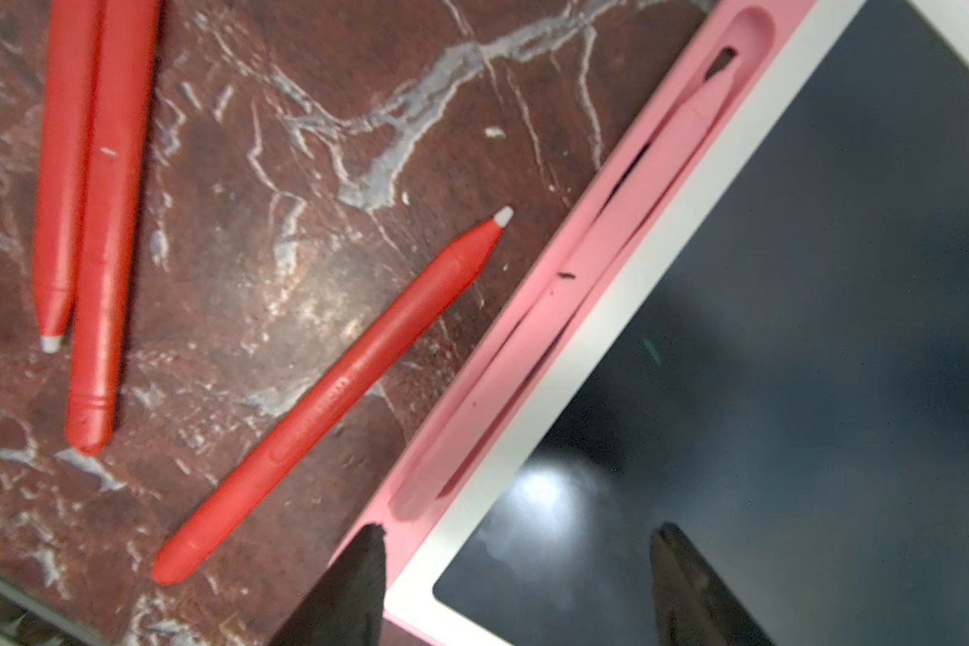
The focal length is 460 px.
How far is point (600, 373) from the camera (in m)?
0.108
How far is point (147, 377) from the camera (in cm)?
10.4
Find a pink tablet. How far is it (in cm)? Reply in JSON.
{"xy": [836, 340], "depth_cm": 11.1}
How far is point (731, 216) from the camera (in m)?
0.103
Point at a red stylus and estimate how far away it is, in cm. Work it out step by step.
Location: (452, 272)
Endpoints: (155, 580), (510, 211)
Size in pixels = √((510 - 155)² + (580 - 211)²) = 512 px
Real size ≈ 11.7 cm
Distance from the camera = focal length · real size / size in pixels = 460 · 11.7 / 512 = 10.5 cm
